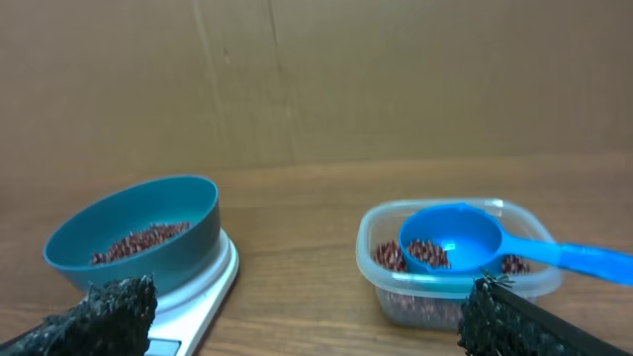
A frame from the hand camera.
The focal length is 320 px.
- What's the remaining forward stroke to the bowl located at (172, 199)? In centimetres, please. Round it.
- 29cm.
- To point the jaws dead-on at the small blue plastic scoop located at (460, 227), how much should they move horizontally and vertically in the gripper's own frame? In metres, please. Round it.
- Right: 0.14m / down: 0.11m.
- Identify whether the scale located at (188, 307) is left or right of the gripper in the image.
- Left.
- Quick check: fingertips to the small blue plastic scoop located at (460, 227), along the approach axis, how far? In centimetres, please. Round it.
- 20cm.
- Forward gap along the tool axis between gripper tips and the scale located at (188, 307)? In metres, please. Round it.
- 0.16m.
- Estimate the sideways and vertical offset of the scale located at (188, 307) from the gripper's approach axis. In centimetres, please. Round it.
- Left: 12cm / down: 18cm.
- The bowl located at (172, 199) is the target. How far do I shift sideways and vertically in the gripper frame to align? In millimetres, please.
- Left: 183mm / down: 125mm.
